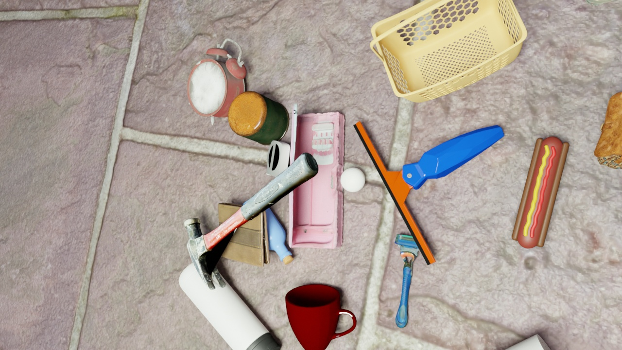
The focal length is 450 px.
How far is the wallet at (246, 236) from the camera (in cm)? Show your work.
Edge pixels: (239, 205), (239, 261)
Actual size across the line of sight ≈ 9.8 cm
Size in the image = 261 - 205 = 56 px
Distance from the camera = focal length * actual size / size in the image = 450 * 9.8 / 56 = 78.8 cm
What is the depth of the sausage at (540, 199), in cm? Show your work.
Edge pixels: (554, 136), (526, 248)
Actual size across the line of sight ≈ 15.6 cm
Size in the image = sqrt((554 - 526)^2 + (248 - 136)^2) = 115 px
Distance from the camera = focal length * actual size / size in the image = 450 * 15.6 / 115 = 61.0 cm
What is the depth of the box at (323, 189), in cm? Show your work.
Edge pixels: (317, 112), (315, 248)
Actual size across the line of sight ≈ 22.2 cm
Size in the image = sqrt((317 - 315)^2 + (248 - 112)^2) = 136 px
Distance from the camera = focal length * actual size / size in the image = 450 * 22.2 / 136 = 73.5 cm
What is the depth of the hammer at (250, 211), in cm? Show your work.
Edge pixels: (307, 152), (201, 279)
Actual size across the line of sight ≈ 26.6 cm
Size in the image = sqrt((307 - 201)^2 + (279 - 152)^2) = 165 px
Distance from the camera = focal length * actual size / size in the image = 450 * 26.6 / 165 = 72.5 cm
